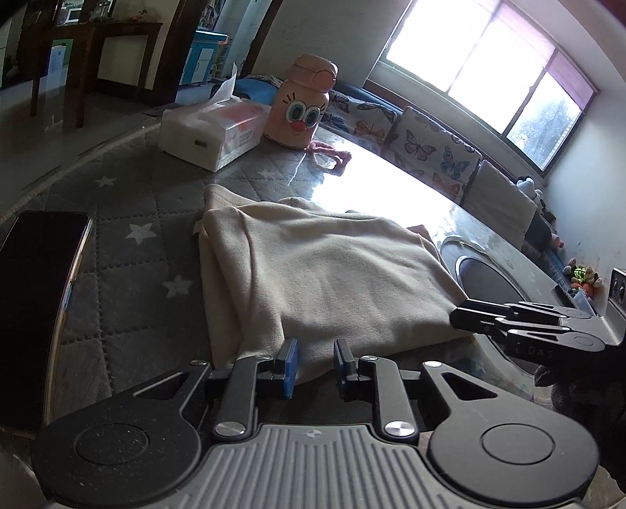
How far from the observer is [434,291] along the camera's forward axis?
25.8cm

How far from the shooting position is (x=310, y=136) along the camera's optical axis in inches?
16.59

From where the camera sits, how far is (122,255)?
175 millimetres

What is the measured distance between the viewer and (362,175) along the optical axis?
0.468m

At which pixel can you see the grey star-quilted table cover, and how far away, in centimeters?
[129,235], 19.0 centimeters

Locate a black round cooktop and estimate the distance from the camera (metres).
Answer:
(489, 282), 0.419 metres

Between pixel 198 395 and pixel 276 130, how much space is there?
0.414 m

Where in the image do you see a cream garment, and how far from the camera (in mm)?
(321,274), 213 mm

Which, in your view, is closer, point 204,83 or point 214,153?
point 214,153

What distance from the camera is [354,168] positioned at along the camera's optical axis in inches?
18.85

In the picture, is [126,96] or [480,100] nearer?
[126,96]

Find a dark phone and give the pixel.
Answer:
(39,305)

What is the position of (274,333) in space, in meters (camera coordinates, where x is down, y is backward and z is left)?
(0.031, -0.154, 0.022)

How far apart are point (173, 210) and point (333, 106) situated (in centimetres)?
165.3

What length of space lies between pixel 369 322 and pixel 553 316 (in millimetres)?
187

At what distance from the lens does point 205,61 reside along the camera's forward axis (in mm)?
2497

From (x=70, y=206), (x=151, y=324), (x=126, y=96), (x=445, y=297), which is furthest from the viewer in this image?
(x=126, y=96)

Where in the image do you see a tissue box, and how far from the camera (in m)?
(211, 133), 0.259 m

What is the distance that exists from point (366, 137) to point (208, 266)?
5.558 feet

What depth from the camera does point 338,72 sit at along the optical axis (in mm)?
1626

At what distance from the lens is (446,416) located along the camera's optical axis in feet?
0.212

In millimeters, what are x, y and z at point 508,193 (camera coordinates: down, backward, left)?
(-579, -1675, -1366)
